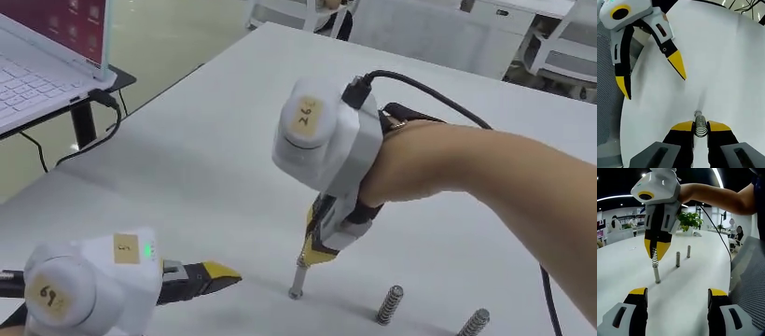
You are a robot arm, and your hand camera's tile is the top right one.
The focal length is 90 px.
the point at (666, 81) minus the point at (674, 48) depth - 8.0 cm
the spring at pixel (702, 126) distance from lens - 10.6 cm
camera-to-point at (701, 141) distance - 18.1 cm
